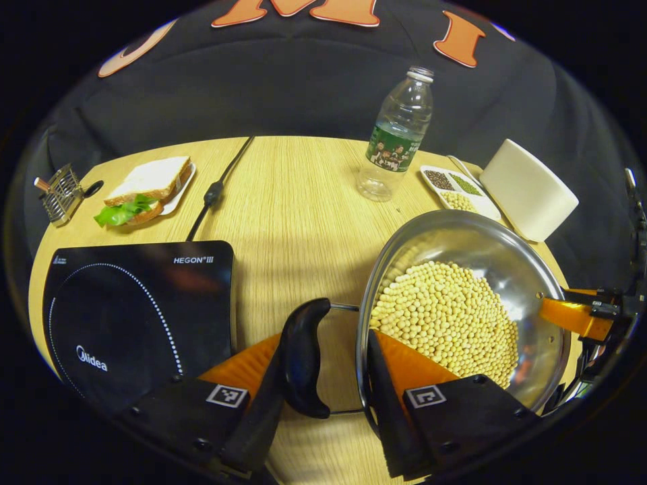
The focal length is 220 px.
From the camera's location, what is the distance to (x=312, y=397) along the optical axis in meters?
0.079

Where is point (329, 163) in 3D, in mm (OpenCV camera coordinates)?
(10, -144, 324)

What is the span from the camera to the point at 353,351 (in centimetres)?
15.0

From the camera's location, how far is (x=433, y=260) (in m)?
0.193

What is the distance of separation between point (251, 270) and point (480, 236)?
0.743 feet

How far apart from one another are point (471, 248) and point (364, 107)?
1.304ft

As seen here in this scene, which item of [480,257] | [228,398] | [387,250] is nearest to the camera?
[228,398]

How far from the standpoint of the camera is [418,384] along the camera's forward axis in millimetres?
67

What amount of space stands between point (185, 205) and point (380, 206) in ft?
0.807

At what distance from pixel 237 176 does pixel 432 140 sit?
47.5 cm

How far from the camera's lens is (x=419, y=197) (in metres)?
0.299

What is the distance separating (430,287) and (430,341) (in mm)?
58

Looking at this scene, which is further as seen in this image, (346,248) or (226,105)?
(226,105)

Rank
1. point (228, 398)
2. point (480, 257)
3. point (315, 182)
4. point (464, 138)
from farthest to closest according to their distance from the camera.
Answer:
point (464, 138), point (315, 182), point (480, 257), point (228, 398)

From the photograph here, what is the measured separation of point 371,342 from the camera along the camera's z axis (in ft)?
0.361

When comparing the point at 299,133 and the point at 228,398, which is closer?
the point at 228,398

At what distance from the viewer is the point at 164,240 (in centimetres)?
18.4

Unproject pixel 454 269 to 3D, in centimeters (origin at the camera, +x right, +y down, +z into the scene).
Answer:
(13.7, 3.2, 19.4)

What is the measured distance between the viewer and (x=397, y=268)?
17.2 centimetres

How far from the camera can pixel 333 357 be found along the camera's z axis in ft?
0.473

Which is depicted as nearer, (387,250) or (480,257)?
(387,250)

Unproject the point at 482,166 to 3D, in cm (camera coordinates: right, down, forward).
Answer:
(48.5, -27.0, 48.9)

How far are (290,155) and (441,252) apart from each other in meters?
0.280
